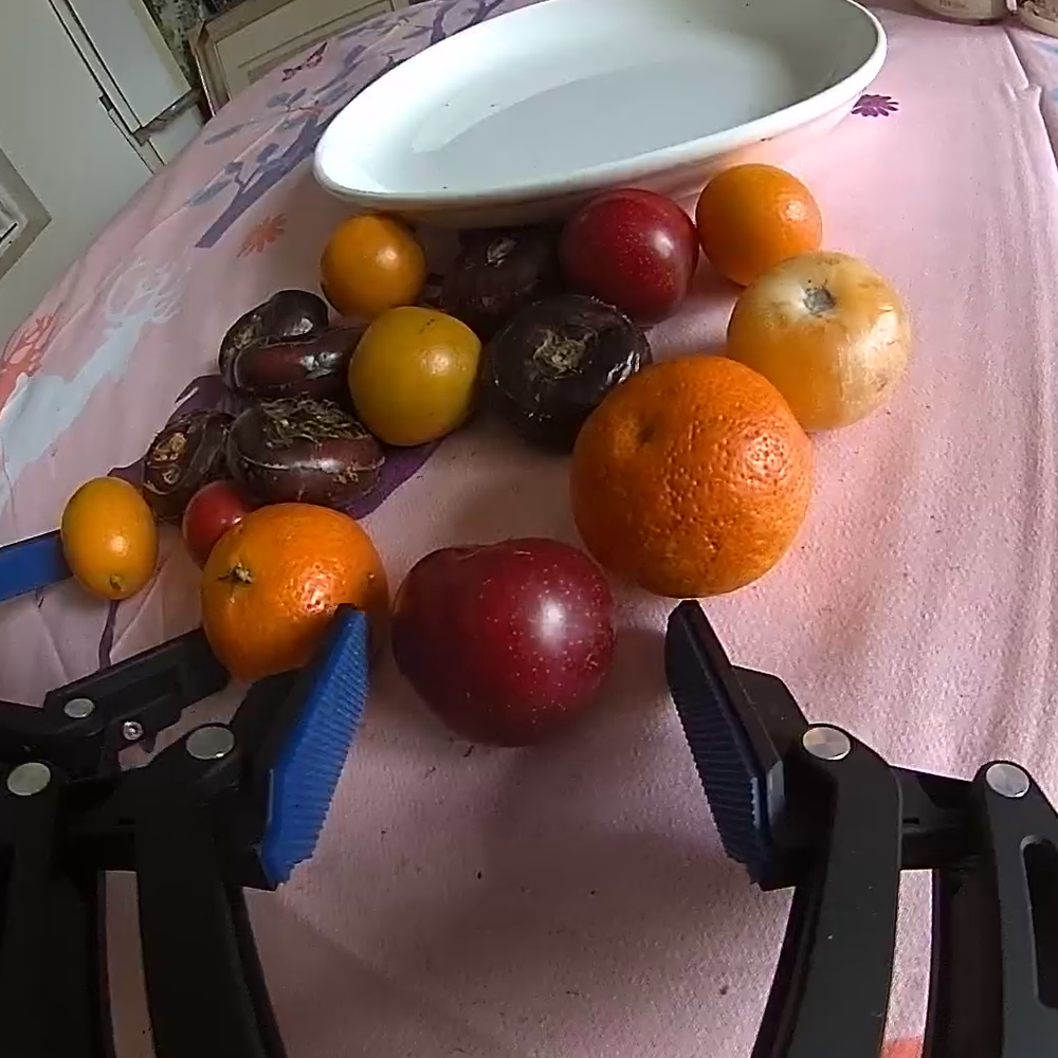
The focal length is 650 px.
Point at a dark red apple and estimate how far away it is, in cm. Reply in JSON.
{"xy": [503, 631], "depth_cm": 10.1}
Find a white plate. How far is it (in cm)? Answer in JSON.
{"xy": [661, 81], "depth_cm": 26.7}
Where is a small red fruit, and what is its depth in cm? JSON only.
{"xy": [214, 507], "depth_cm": 15.6}
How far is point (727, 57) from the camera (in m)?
0.265
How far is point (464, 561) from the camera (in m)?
0.112
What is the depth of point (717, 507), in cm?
10.4
